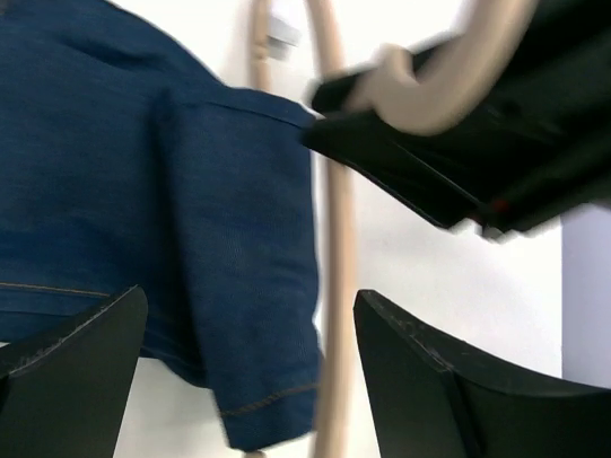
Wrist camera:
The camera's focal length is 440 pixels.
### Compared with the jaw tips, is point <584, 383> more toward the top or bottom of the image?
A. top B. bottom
B

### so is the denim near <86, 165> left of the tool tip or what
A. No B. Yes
B

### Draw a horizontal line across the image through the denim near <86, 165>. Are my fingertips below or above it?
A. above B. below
B

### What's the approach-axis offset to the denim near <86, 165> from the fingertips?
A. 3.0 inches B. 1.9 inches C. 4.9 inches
C

